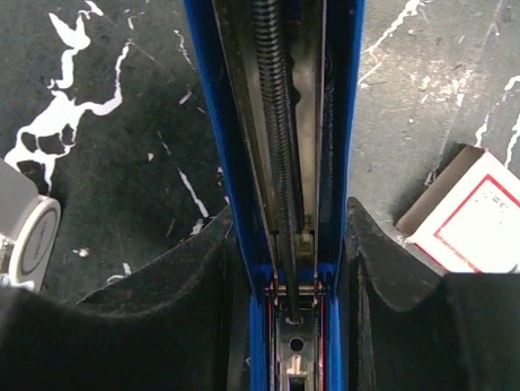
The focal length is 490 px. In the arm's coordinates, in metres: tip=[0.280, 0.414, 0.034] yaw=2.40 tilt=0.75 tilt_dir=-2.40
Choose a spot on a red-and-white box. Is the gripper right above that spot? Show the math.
Red-and-white box: at (491, 229)
Spot straight below the gripper: (295, 207)
Error right in the image ≈ 0.063 m
Error up in the image ≈ -0.010 m
Image right, in the arm's axes = (cos(yaw), sin(yaw)) = (cos(2.40), sin(2.40)) = (-0.737, 0.675)
Image up, in the arm's axes = (-sin(yaw), cos(yaw)) = (-0.675, -0.737)
Move = error right × image right + error up × image up = 0.063 × (-0.737, 0.675) + (-0.010) × (-0.675, -0.737) = (-0.040, 0.050) m
New position = tip + move = (0.280, 0.414) + (-0.040, 0.050) = (0.240, 0.464) m
Length of the move = √((-0.040)² + 0.050²) = 0.064 m
Lined up (within 0.02 m)? 0.064 ≥ 0.02, so no
